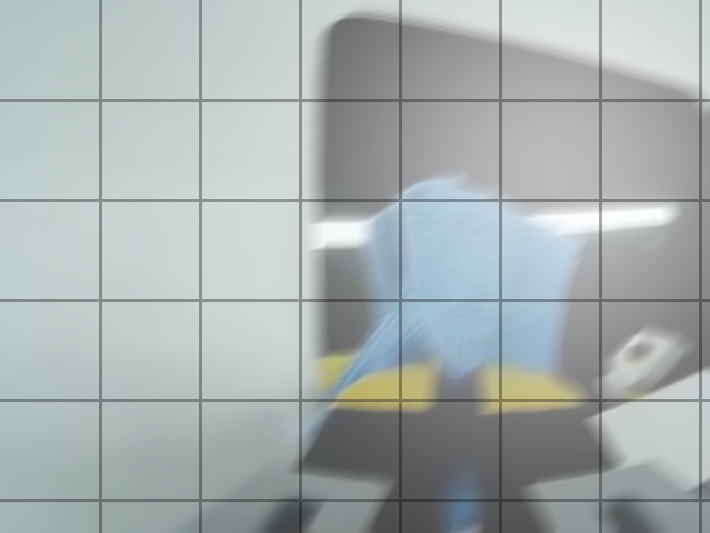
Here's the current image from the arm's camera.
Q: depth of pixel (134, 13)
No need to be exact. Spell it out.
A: Fourteen centimetres
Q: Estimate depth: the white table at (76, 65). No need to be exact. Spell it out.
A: Thirteen centimetres
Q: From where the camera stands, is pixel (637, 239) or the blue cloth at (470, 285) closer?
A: The blue cloth at (470, 285)
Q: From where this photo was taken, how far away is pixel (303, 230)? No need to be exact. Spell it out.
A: Fourteen centimetres
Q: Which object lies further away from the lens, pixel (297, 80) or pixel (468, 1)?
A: Pixel (468, 1)
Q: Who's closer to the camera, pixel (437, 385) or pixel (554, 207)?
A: Pixel (437, 385)
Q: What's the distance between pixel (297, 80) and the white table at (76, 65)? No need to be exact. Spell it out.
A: Nine centimetres
